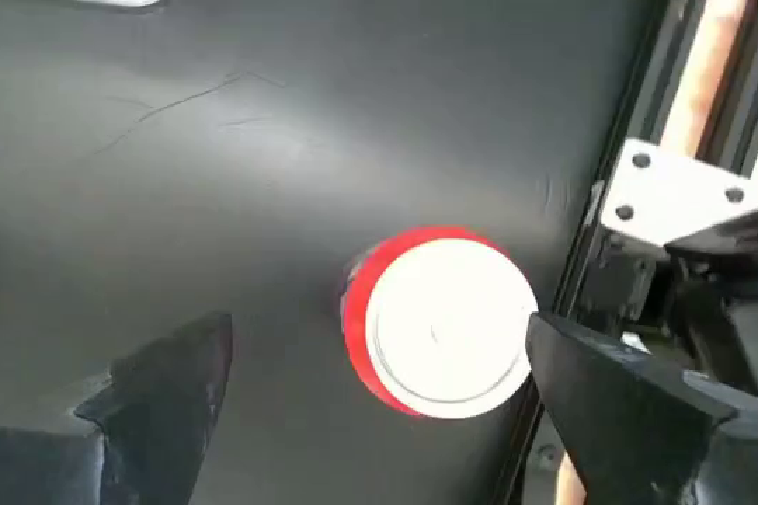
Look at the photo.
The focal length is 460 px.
Going from the bottom of the image toward the top, which do you get to later: the loose red soda can at x=438, y=344 or the metal bracket at x=674, y=183? Return JSON.
=> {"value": "the metal bracket"}
Suppose the loose red soda can at x=438, y=344 and the metal bracket at x=674, y=183 traded spots. Would the loose red soda can at x=438, y=344 then be farther from the camera than the metal bracket at x=674, y=183? Return JSON.
=> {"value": "yes"}
If I tell a helper to swap the loose red soda can at x=438, y=344 with the metal bracket at x=674, y=183, in which direction would they carry the metal bracket at x=674, y=183 across the image, right or left? Return JSON.
=> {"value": "left"}
With a horizontal ruler's zero at the left edge of the photo, which has the smaller reading, the loose red soda can at x=438, y=344 or the metal bracket at x=674, y=183? Return JSON.
=> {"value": "the loose red soda can"}
